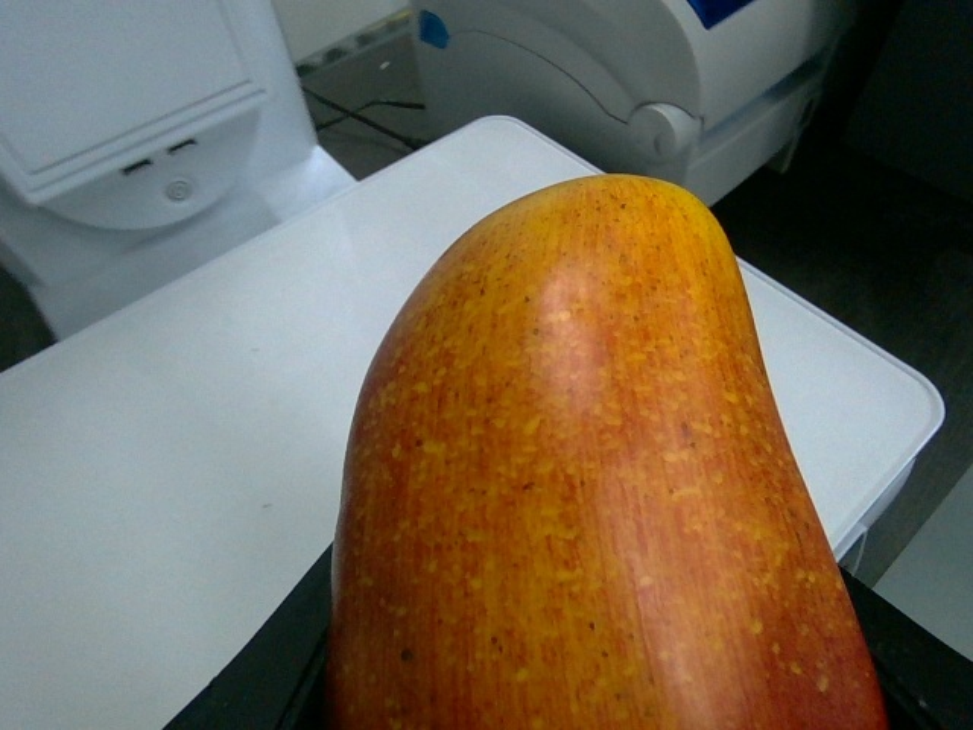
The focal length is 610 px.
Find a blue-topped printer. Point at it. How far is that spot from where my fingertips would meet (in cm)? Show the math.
Where the fingertips would meet: pixel (555, 517), depth ≈ 10.0 cm
Blue-topped printer: pixel (687, 92), depth ≈ 29.5 cm
Forward = object depth - fingertip depth = 29.5 - 10.0 = 19.5 cm
Right of the fingertips ≈ 8.1 cm
Down from the fingertips ≈ -16.2 cm
Straight-line distance = sqrt(forward^2 + right^2 + down^2) = sqrt(19.5^2 + 8.1^2 + (-16.2)^2) = 26.6 cm
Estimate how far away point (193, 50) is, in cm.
27.0
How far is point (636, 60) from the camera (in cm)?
29.4
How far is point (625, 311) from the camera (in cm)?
6.7
